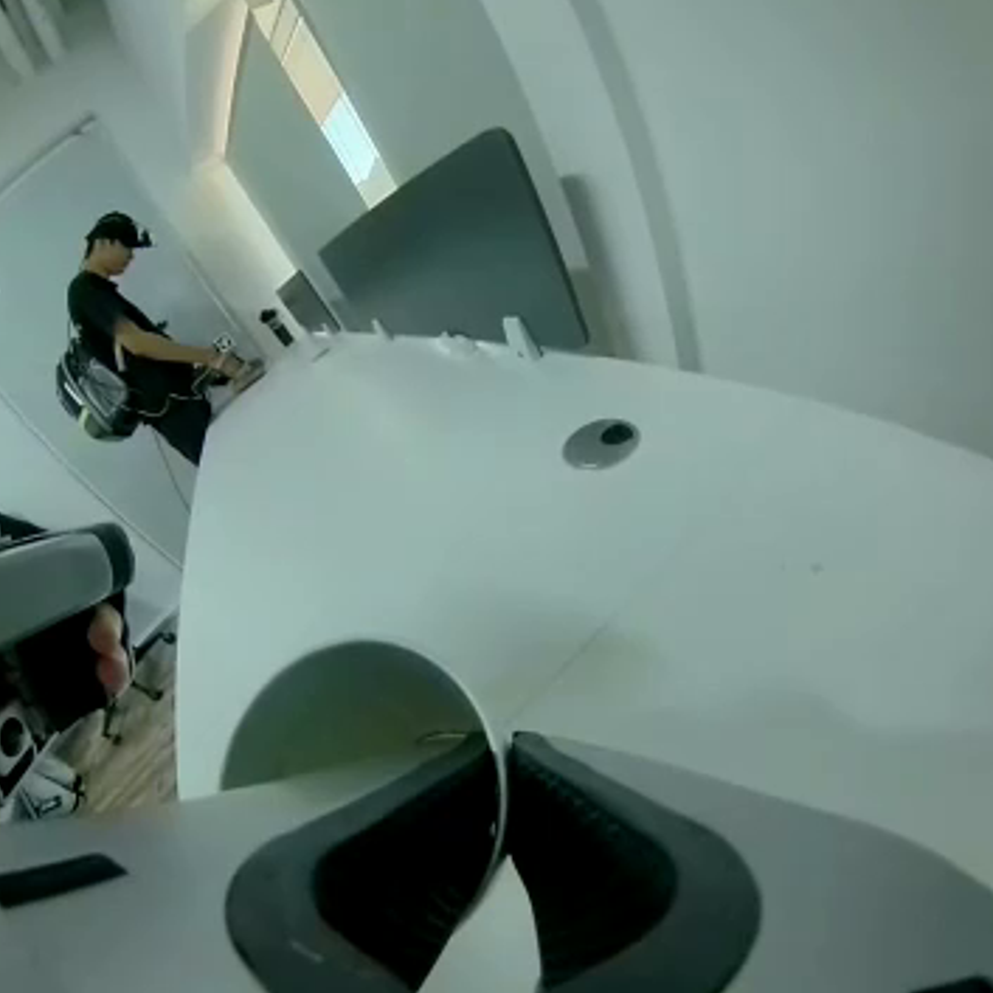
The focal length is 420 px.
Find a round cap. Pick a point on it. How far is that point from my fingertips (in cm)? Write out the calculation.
Where the fingertips would meet: pixel (479, 729), depth ≈ 10.7 cm
Round cap: pixel (600, 445), depth ≈ 33.1 cm
Ahead = object depth − fingertip depth = 33.1 − 10.7 = 22.4 cm
Right of the fingertips ≈ 8.3 cm
Down from the fingertips ≈ -12.0 cm
Straight-line distance = √(ahead² + right² + down²) = √(22.4² + 8.3² + (-12.0)²) = 26.7 cm
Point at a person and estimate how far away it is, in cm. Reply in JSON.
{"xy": [133, 355], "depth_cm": 118.9}
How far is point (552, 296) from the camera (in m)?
0.391
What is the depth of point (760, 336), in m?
0.333
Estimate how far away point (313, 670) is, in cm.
12.3
